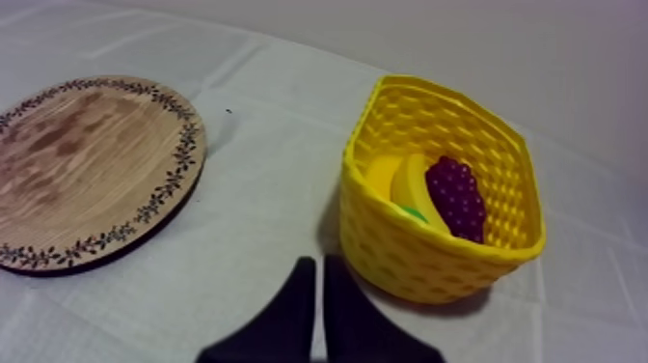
What's the range from the camera to the point at 419,28? (Unit: centimetres) Round it.

57 centimeters

Tell me the distance between the point at 109,38 and the point at 555,199. (Unit: centimetres) Round it.

76 centimeters

If I'm looking through this camera, how far away is the point at 577,343? (Unit: centimetres) Round it.

31 centimeters

Range to the point at 109,38? (Unit: centimetres) Round it.

52 centimeters

Check whether the distance from the camera to the point at 603,57 is below 100 centimeters.

yes

